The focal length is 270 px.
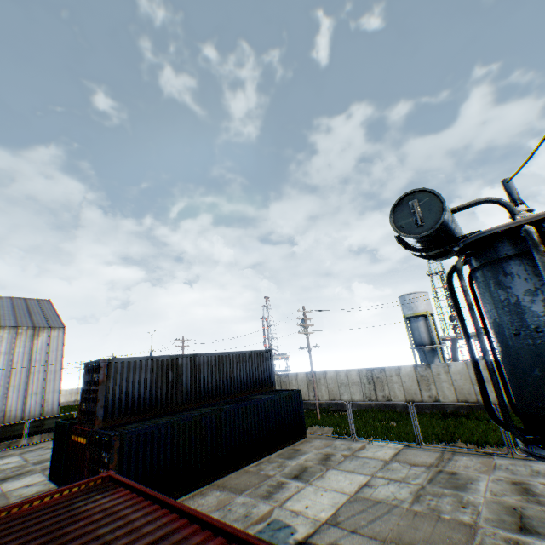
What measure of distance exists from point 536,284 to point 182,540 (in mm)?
5756

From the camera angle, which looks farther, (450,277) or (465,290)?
(450,277)

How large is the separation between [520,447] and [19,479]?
23907 mm

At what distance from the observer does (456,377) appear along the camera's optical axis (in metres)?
20.6

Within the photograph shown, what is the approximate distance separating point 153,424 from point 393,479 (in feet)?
34.6

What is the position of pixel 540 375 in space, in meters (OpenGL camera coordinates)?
(3.25, -1.25, -3.30)

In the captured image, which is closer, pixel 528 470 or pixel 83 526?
pixel 83 526

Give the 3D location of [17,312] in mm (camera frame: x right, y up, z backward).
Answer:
(-31529, -4895, -33688)

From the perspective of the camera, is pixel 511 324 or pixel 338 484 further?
pixel 338 484

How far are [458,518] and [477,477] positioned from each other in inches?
132

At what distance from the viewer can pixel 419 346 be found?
3847cm

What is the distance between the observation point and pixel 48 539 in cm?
405

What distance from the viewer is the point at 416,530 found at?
791 centimetres

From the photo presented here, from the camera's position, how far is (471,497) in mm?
9297

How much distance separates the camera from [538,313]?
3381 mm

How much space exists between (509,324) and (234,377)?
17.2 meters

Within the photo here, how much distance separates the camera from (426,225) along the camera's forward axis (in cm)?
416

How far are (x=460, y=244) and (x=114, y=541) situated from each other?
6618mm

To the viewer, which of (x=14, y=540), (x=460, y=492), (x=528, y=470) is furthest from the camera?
(x=528, y=470)

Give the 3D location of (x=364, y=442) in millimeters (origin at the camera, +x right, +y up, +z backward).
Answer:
(5412, -10043, -16109)

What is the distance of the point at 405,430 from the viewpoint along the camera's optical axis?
17.2 meters

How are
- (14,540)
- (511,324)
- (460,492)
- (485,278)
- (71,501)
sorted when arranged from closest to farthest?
(511,324) → (485,278) → (14,540) → (71,501) → (460,492)

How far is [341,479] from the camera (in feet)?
38.4
